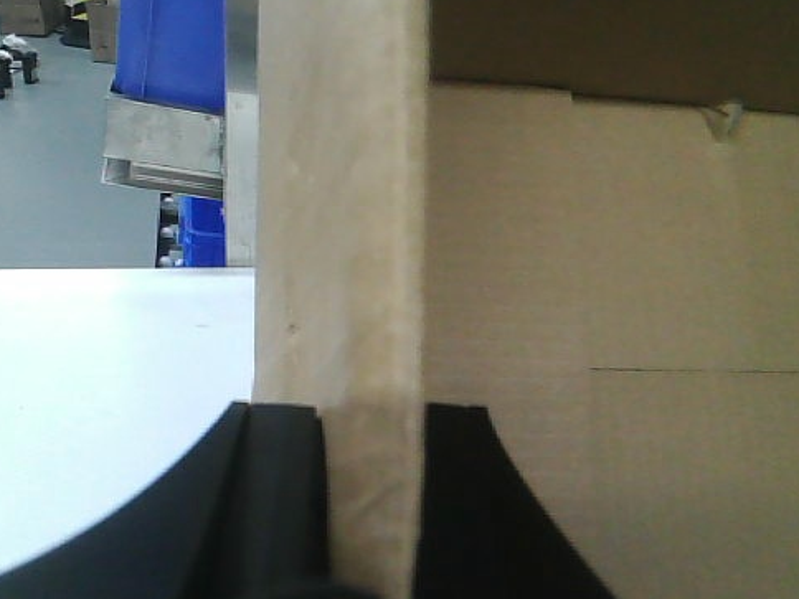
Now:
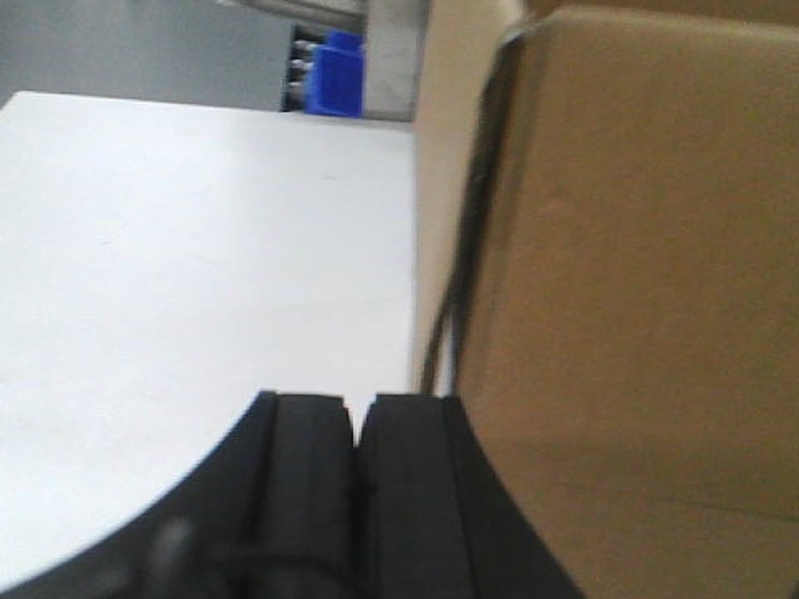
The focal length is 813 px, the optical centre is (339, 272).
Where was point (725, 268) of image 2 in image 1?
hidden
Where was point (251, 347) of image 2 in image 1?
hidden
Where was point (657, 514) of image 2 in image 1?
out of view
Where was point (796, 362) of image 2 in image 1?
hidden
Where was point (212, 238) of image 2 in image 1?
[110, 396]
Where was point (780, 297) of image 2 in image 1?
hidden
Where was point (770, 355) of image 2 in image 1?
hidden
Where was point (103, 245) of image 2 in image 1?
[18, 412]
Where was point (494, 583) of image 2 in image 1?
on the gripper
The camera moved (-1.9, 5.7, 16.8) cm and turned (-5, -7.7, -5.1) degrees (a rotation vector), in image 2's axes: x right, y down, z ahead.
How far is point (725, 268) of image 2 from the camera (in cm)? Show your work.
Same point in image 1: hidden, so can't triangulate
Depth ≈ 19.9 cm
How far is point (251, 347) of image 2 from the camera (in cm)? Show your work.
Same point in image 1: hidden, so can't triangulate
Depth ≈ 49.3 cm
